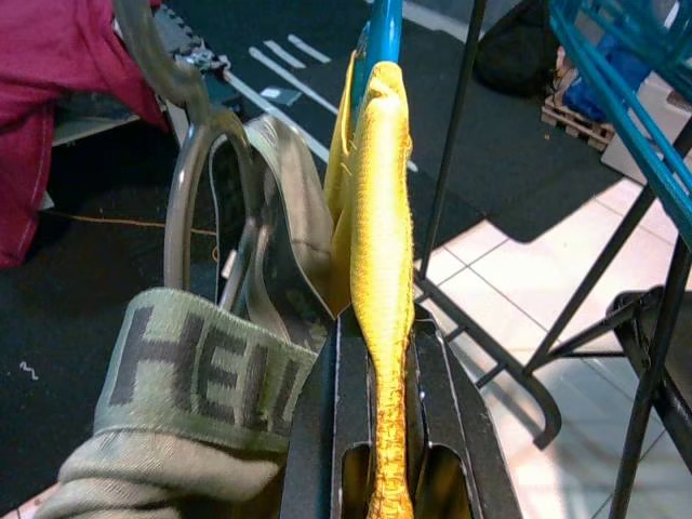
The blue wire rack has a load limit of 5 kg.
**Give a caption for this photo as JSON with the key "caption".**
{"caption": "A black gripper holding yellow fabric beside a grey-green garment on a hanger"}

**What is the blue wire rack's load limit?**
5 kg

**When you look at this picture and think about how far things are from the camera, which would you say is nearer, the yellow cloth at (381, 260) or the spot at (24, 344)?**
the yellow cloth at (381, 260)

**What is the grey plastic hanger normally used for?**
Hanging up clothes

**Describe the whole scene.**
A black gripper holds a piece of yellow fabric, next to a grey-green garment with large dark lettering on its band. Hangers, dark metal bars and a blue wire rack are around it. Below is a floor with dark matting and white tiles, and a dark red cloth is at the upper left.

